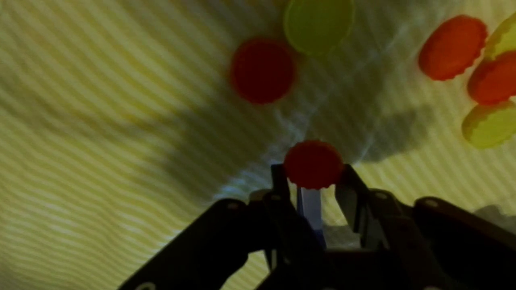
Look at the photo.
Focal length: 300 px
- the red disc at pixel 262,65 width: 31mm
- distance camera to the yellow disc at pixel 317,20: 132mm
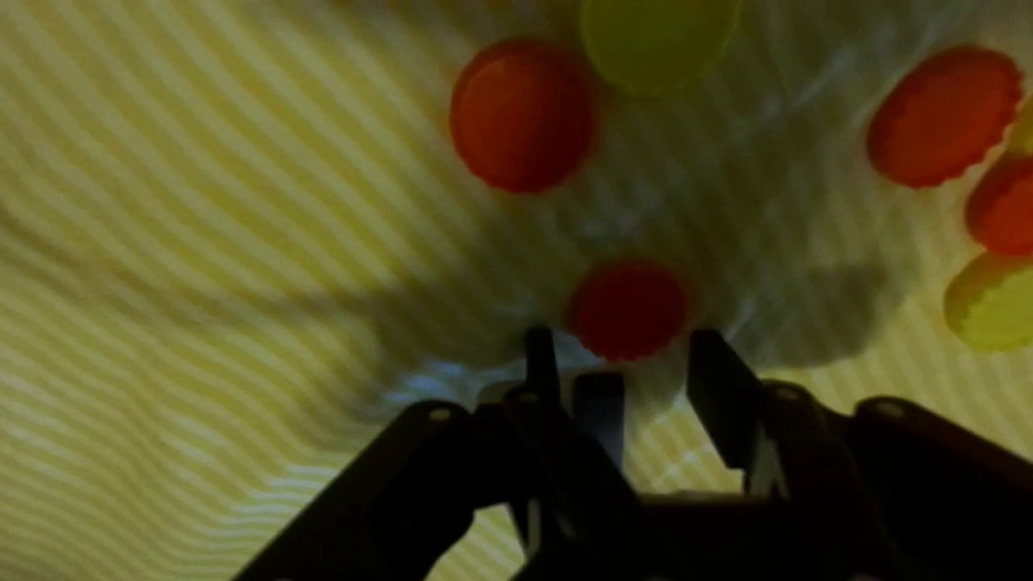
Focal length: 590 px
- distance camera to the yellow disc at pixel 654,39: 120mm
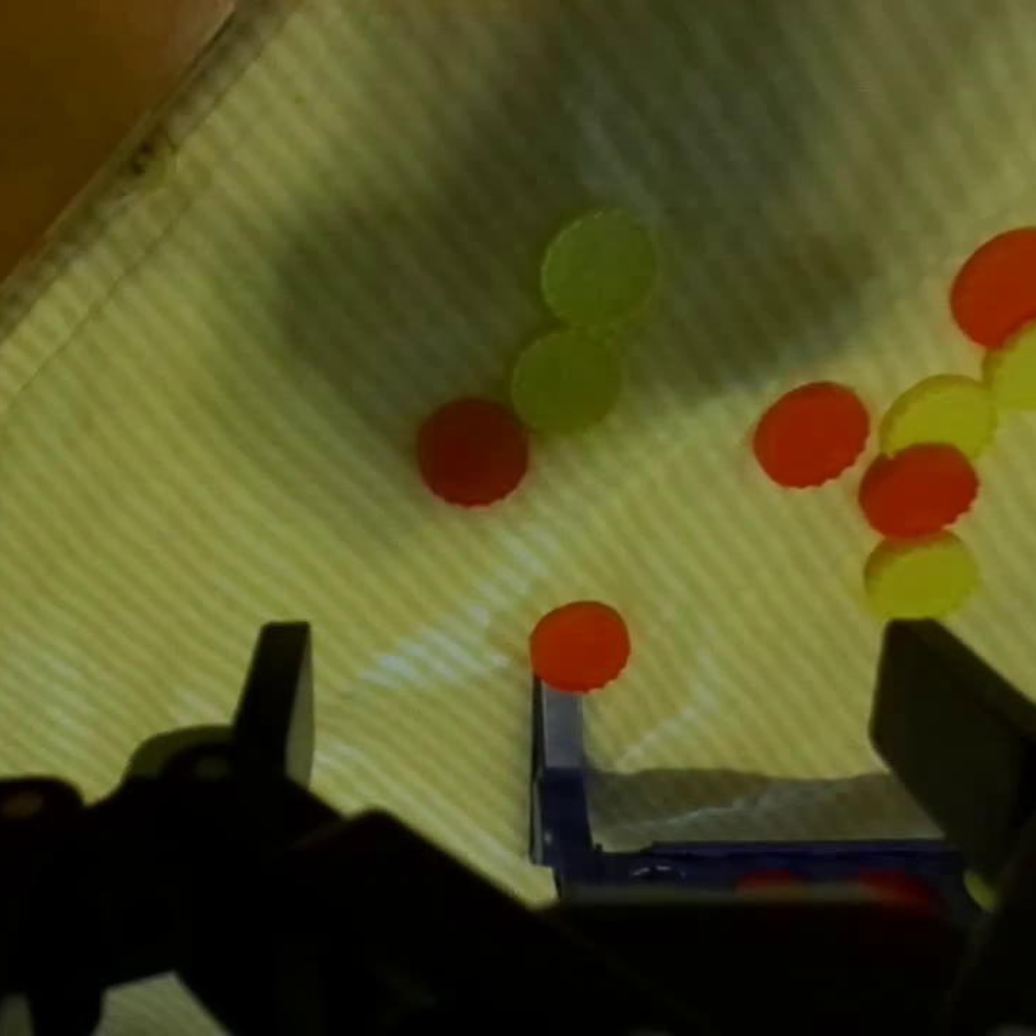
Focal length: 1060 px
- distance camera to the red disc at pixel 472,436: 298mm
